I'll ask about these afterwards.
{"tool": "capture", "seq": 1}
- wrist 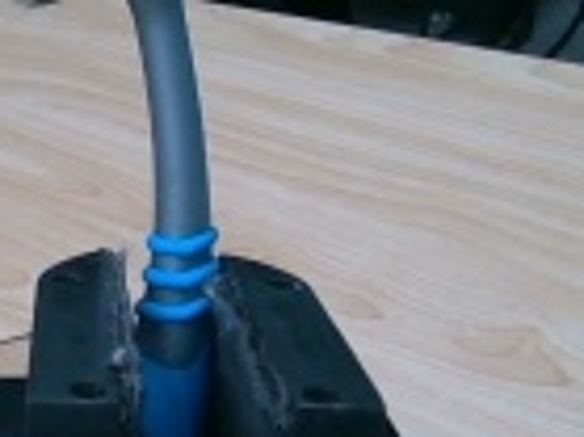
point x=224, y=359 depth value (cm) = 9.3
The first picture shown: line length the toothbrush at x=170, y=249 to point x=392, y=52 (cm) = 42.0
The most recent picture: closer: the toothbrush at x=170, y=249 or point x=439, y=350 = toothbrush at x=170, y=249
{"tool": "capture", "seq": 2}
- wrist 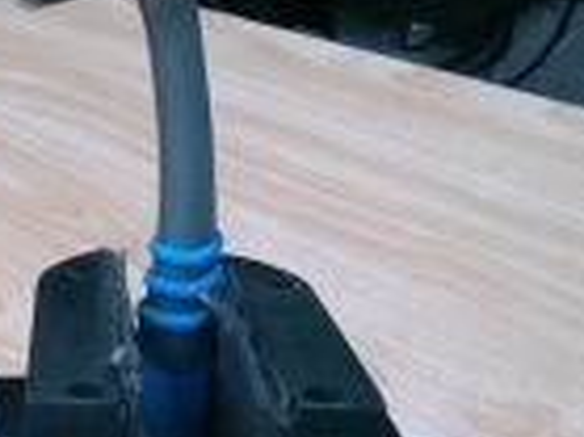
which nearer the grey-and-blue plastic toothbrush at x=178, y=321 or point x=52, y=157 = grey-and-blue plastic toothbrush at x=178, y=321
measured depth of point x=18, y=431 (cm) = 8.2
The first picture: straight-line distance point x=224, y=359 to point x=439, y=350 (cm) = 24.6
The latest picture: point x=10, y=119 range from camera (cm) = 47.6
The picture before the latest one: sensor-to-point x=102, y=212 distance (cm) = 42.8
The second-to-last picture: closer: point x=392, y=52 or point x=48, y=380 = point x=48, y=380
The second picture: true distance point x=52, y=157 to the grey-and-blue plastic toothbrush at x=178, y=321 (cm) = 36.8
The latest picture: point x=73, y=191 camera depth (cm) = 42.1
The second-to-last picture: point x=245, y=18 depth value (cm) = 55.7
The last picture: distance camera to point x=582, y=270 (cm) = 35.6
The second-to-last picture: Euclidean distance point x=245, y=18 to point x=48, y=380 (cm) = 49.6
